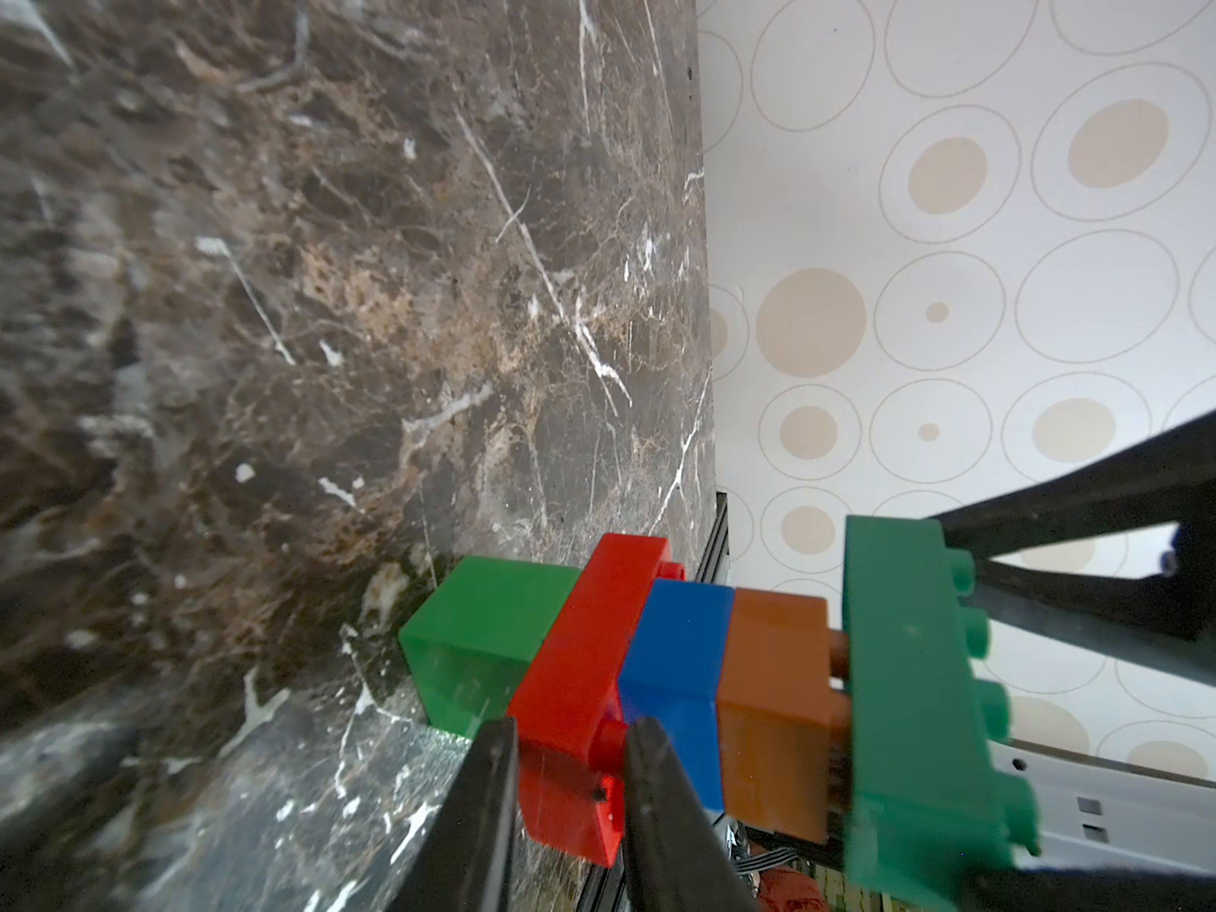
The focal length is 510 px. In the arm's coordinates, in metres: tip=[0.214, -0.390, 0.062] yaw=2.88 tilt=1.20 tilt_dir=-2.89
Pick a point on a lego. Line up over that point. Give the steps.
Lego: at (474, 634)
Going straight down, the gripper lands at: (567, 745)
Offset right in the image ≈ 0.017 m (as if seen from straight overhead; perspective puts the point's pixel left of the landing spot)
Offset up in the image ≈ 0.010 m
Image right, in the arm's axes = (cos(yaw), sin(yaw)) = (cos(2.88), sin(2.88)) = (-0.966, 0.259)
Image up, in the arm's axes = (-sin(yaw), cos(yaw)) = (-0.259, -0.966)
Move = offset right · image right + offset up · image up = 0.017 · (-0.966, 0.259) + 0.010 · (-0.259, -0.966) = (-0.019, -0.005) m
New position = tip + move = (0.214, -0.390) + (-0.019, -0.005) = (0.195, -0.395) m
Distance to move = √((-0.019)² + (-0.005)²) = 0.01965 m
Lined up already (within 0.02 m)? 0.01965 < 0.02, so yes
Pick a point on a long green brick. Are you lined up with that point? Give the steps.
Long green brick: at (940, 812)
Going straight down, the gripper lands at: (567, 745)
Offset right in the image ≈ 0.005 m
Offset up in the image ≈ 0.000 m
Image right, in the arm's axes = (cos(yaw), sin(yaw)) = (cos(2.88), sin(2.88)) = (-0.966, 0.259)
Image up, in the arm's axes = (-sin(yaw), cos(yaw)) = (-0.259, -0.966)
Move = offset right · image right + offset up · image up = 0.005 · (-0.966, 0.259) + 0.000 · (-0.259, -0.966) = (-0.005, 0.001) m
New position = tip + move = (0.214, -0.390) + (-0.005, 0.001) = (0.209, -0.389) m
Distance to move = √((-0.005)² + 0.001²) = 0.005 m
Lined up (within 0.02 m)? 0.005 < 0.02, so yes
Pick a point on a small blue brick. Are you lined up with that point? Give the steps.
Small blue brick: at (676, 650)
Going straight down, the gripper lands at: (567, 745)
Offset right in the image ≈ 0.019 m
Offset up in the image ≈ 0.012 m
Image right, in the arm's axes = (cos(yaw), sin(yaw)) = (cos(2.88), sin(2.88)) = (-0.966, 0.259)
Image up, in the arm's axes = (-sin(yaw), cos(yaw)) = (-0.259, -0.966)
Move = offset right · image right + offset up · image up = 0.019 · (-0.966, 0.259) + 0.012 · (-0.259, -0.966) = (-0.021, -0.007) m
New position = tip + move = (0.214, -0.390) + (-0.021, -0.007) = (0.193, -0.397) m
Distance to move = √((-0.021)² + (-0.007)²) = 0.022 m
Lined up (within 0.02 m)? 0.022 ≥ 0.02, so no
